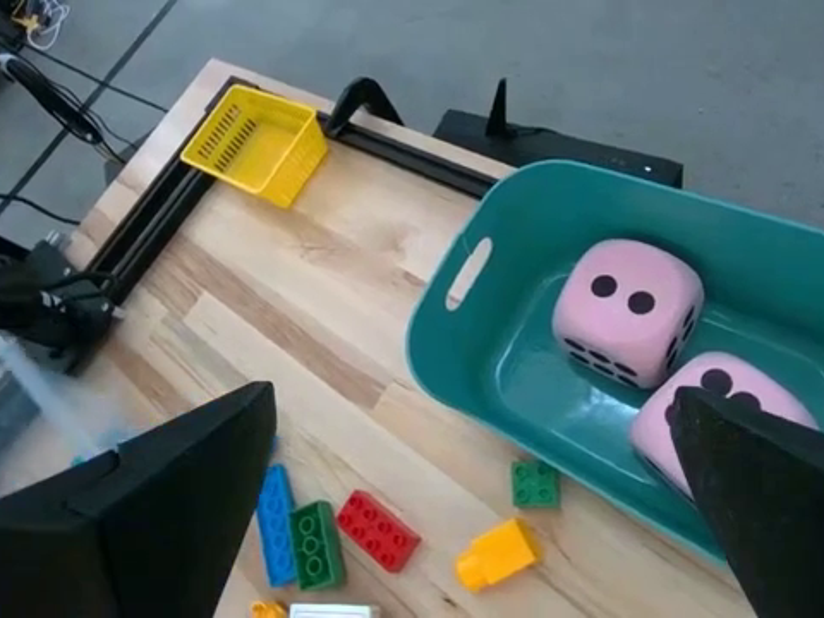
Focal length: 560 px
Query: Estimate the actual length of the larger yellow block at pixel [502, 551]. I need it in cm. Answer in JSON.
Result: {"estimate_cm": 6.1}
